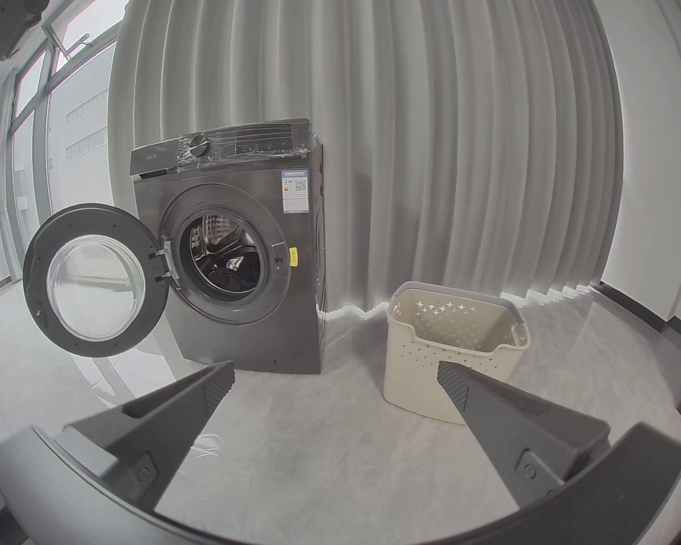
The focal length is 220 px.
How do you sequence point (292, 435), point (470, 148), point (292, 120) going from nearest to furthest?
1. point (292, 120)
2. point (292, 435)
3. point (470, 148)

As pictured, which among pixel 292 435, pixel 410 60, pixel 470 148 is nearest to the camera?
pixel 292 435

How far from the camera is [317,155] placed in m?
0.644

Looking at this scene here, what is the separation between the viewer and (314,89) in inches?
30.17

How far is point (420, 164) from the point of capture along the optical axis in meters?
0.880

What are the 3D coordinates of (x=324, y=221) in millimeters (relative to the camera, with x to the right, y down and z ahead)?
(-71, -230, 977)

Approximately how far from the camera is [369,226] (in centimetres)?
99.9

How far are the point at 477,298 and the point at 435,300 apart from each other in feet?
0.462

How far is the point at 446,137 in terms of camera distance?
83.3 cm

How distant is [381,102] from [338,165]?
0.335 metres

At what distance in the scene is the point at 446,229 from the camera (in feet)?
3.324

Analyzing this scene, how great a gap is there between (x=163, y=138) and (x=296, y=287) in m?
1.010

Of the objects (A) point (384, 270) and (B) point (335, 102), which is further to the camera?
(A) point (384, 270)

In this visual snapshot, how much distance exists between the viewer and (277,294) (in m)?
0.650

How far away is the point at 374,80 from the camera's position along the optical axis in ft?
2.325

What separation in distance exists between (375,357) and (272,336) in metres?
0.432

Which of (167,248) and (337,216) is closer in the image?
(167,248)

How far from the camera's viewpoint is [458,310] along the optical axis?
2.262 ft

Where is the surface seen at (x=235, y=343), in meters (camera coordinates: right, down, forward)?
(-0.374, 0.259, 0.731)

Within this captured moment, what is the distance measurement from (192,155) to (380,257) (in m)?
0.896

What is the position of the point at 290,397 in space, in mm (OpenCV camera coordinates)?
(-170, 436, 703)

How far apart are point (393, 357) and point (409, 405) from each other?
0.661 feet

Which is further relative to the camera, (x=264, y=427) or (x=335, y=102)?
(x=335, y=102)
